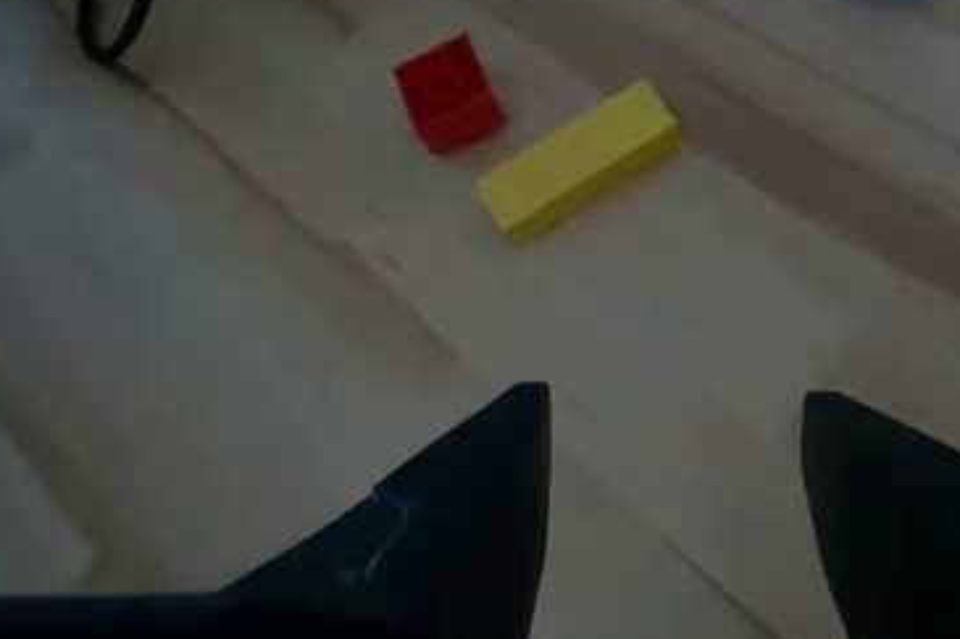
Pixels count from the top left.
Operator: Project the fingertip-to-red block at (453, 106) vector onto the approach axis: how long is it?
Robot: Approximately 22.0cm
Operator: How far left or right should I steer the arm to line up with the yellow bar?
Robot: 0.7cm left
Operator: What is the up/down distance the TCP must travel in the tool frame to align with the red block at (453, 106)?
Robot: 0.2cm up
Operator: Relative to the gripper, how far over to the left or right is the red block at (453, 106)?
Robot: 6.7cm left
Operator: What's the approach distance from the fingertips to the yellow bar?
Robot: Approximately 20.5cm
